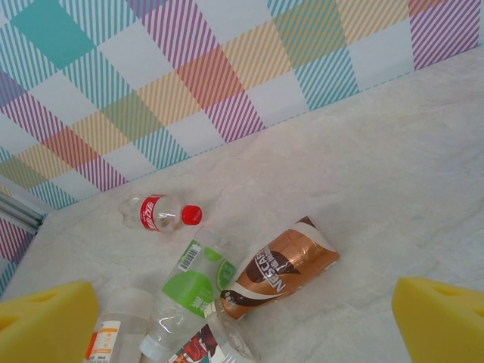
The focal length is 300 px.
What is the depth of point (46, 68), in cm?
49.6
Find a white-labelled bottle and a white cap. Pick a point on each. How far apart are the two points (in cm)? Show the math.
White-labelled bottle: at (155, 212), depth ~ 45.8 cm
White cap: at (126, 300), depth ~ 38.0 cm
Difference in the image plane ~ 10.8 cm
Depth difference = 45.8 - 38.0 = 7.8 cm
Total distance = sqrt(difference in the image plane**2 + depth difference**2) = sqrt(10.8**2 + 7.8**2) = 13.3 cm
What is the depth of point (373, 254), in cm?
32.1
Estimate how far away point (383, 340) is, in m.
0.270
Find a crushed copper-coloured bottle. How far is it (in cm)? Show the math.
Location: (299, 253)
Edges: (252, 258), (282, 297)
Size in the image = sqrt((282 - 252)**2 + (297 - 258)**2) = 49 px
Physical size ~ 5.0 cm
Distance from the camera = focal length * physical size / size in the image = 300 * 5.0 / 49 = 30.6 cm
